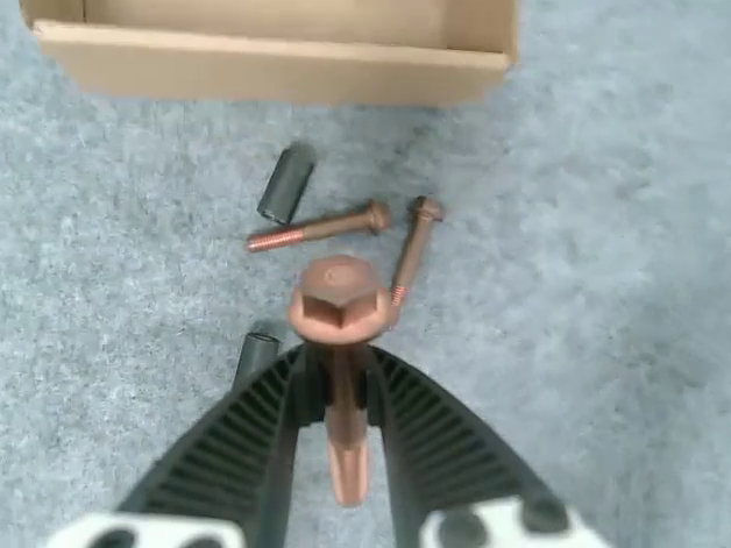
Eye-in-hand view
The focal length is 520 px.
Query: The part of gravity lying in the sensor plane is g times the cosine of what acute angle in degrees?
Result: 76 deg
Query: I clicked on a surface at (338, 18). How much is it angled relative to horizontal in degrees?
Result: 1 deg
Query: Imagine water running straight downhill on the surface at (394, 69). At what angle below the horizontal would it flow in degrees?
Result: 89 deg
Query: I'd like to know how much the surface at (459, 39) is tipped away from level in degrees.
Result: 86 deg
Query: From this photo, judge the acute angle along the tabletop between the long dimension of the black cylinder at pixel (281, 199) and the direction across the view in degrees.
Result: 66 deg
